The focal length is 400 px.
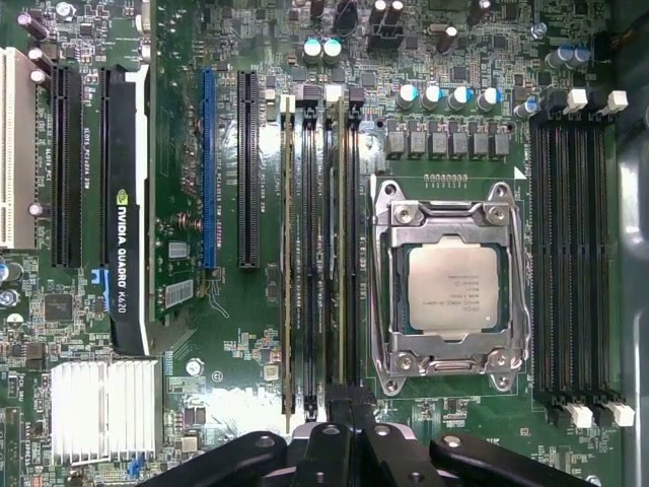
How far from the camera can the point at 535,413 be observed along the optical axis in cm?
19.8

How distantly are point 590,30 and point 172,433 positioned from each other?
28.7 cm

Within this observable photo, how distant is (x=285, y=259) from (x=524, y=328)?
4.78 inches

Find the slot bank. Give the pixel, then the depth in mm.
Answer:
[573, 254], 200 mm

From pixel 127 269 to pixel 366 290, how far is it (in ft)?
0.353

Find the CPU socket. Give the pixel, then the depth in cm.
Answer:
[453,287], 18.8 cm

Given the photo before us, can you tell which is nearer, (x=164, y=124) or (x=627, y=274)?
(x=164, y=124)

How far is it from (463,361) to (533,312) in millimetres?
45

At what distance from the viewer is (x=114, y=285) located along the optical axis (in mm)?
117

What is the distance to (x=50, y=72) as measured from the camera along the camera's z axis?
0.181 metres

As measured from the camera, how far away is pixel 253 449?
3.81 inches

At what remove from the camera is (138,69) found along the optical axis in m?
0.186

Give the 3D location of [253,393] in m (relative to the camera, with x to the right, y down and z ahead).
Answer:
(-0.033, 0.067, 0.188)

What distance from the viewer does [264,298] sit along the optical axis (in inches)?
7.43

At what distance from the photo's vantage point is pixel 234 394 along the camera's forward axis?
187 millimetres

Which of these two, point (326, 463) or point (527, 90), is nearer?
point (326, 463)

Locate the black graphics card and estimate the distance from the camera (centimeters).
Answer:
(126, 233), 11.8 centimeters

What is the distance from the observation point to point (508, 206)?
0.194m

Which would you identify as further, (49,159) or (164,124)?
(49,159)

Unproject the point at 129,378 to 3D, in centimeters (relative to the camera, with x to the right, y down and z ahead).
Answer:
(-8.5, 5.7, 17.5)
